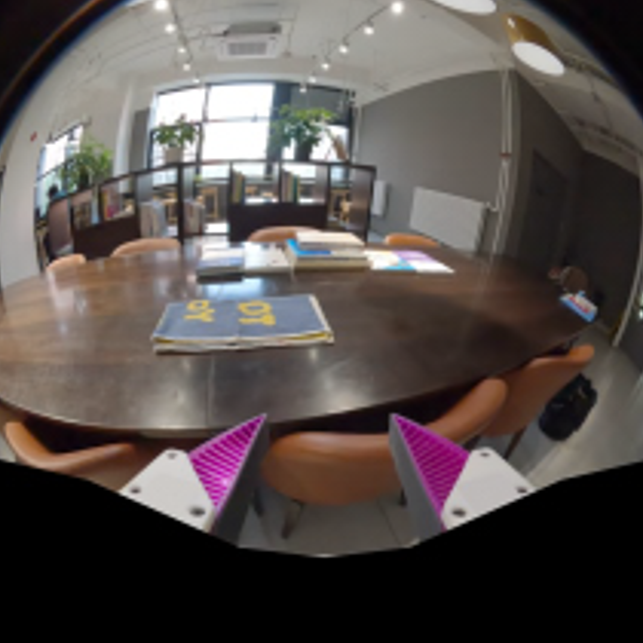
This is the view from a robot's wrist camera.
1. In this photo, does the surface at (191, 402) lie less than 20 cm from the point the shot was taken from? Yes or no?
No
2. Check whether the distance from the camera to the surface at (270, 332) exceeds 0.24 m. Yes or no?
Yes
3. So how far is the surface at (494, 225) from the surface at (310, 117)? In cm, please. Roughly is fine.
226
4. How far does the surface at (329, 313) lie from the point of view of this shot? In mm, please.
633
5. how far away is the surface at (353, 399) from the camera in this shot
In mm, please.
405
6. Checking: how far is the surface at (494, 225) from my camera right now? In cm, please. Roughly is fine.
242
